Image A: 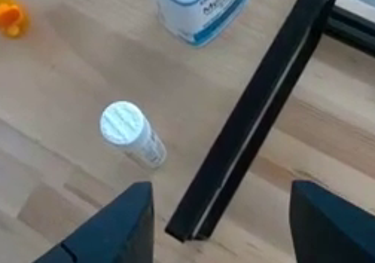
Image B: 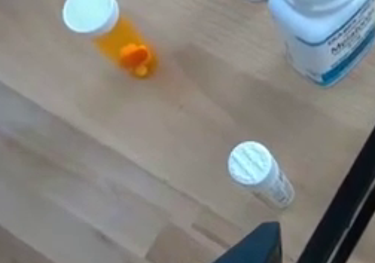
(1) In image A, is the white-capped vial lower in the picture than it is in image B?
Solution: no
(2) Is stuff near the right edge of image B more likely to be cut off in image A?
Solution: no
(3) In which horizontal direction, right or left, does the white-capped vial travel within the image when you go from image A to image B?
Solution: right
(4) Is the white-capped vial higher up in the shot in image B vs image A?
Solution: no
